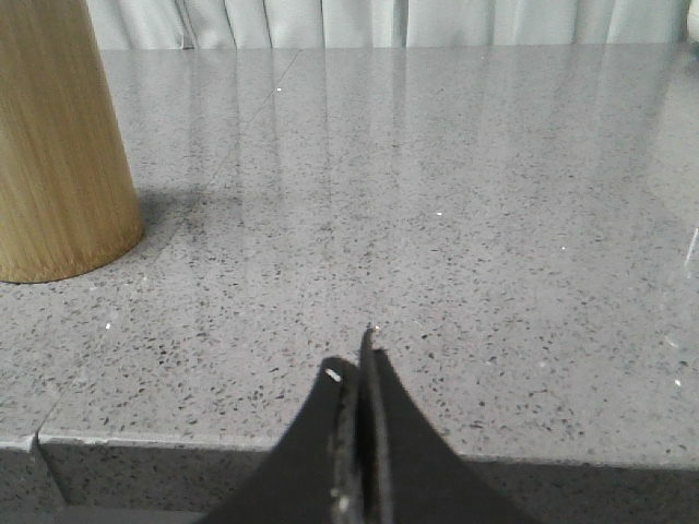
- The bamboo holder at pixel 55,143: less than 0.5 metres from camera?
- Yes
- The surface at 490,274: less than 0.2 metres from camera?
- No
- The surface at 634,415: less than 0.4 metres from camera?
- Yes
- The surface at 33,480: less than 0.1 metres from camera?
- No
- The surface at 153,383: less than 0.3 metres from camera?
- Yes
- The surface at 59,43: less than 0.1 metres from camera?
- No
